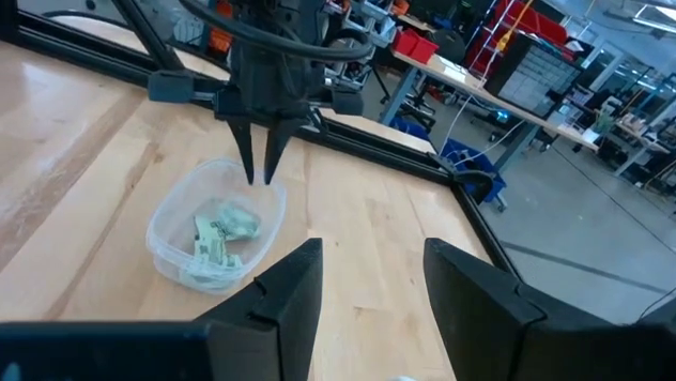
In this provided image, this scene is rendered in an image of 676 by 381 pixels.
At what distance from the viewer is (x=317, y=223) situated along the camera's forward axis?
16.72 inches

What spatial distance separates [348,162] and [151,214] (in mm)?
324

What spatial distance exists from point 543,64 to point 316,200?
2.319m

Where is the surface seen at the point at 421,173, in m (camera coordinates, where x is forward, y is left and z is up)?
(0.645, -0.157, 0.031)

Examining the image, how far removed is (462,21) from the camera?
427.5 centimetres

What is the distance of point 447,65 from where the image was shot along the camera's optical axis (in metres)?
2.324

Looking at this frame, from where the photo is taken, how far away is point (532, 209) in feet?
10.516

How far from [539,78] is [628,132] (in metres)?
3.916

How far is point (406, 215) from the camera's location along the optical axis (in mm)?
526

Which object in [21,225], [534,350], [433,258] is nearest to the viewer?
[534,350]

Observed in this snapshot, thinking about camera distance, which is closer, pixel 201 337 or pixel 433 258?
pixel 201 337

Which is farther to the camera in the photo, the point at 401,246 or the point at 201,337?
the point at 401,246

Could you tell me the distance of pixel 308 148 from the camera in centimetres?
55.8

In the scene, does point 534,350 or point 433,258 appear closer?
point 534,350

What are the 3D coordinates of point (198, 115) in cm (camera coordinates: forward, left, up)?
(49.9, 20.2, 10.9)

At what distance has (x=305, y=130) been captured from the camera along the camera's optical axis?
0.565 meters

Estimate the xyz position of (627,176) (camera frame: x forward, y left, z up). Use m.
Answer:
(5.183, -4.413, 0.222)

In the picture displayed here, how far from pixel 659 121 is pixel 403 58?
4860 mm

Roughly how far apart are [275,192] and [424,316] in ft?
0.748

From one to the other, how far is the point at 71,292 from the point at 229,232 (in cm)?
13.5

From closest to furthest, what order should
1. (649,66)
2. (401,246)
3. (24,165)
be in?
(24,165) → (401,246) → (649,66)

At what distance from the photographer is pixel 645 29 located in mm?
4487

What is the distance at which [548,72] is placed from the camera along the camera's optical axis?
2204 mm
